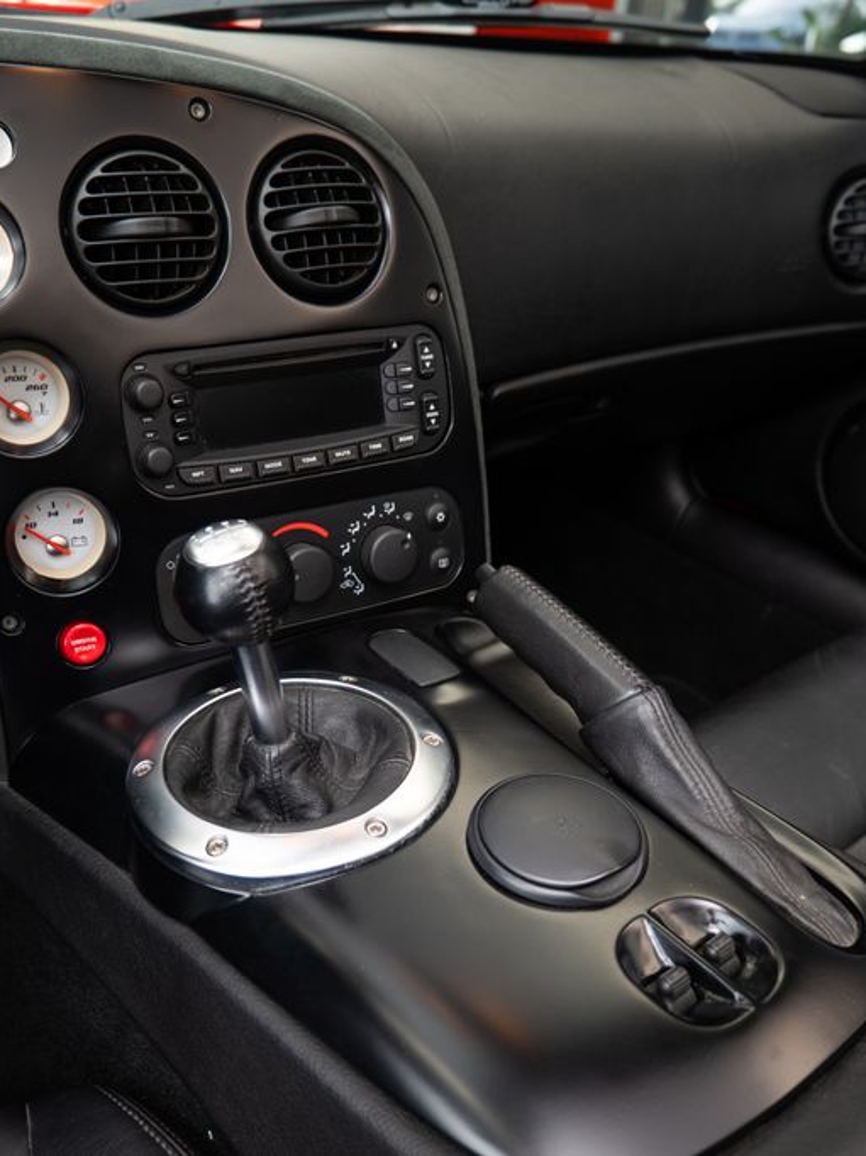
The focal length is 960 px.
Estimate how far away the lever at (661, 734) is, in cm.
40.7
